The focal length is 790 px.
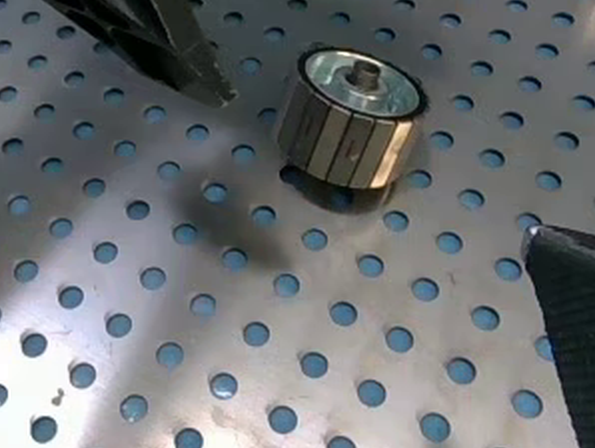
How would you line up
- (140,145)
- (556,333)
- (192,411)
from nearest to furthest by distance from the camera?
1. (556,333)
2. (192,411)
3. (140,145)

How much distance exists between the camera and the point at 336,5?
0.833 feet

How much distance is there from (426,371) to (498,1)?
12.9cm

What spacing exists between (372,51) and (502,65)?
3.8 centimetres

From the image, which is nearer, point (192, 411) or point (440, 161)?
point (192, 411)

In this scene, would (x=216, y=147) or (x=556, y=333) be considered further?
(x=216, y=147)

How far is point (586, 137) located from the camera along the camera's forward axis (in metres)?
0.23

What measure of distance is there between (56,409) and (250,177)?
80 mm

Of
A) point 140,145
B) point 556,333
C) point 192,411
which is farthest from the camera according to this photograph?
point 140,145

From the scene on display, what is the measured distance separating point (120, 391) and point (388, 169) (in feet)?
0.28

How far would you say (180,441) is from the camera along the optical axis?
179 mm

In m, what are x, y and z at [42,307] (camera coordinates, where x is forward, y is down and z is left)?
(0.193, 0.021, 0.065)

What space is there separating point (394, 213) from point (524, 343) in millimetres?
45

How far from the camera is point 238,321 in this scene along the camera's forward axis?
0.638 ft

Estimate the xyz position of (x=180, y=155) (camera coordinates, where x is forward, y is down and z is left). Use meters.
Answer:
(0.220, -0.019, 0.033)

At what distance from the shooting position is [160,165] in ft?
0.72

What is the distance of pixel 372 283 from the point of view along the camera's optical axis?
7.98 inches

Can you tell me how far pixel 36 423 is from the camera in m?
0.18

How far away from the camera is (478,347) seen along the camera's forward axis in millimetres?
195

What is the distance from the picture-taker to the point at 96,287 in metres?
0.20

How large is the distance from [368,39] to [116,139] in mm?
84

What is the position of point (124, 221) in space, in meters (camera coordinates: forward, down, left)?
(0.208, -0.001, 0.047)
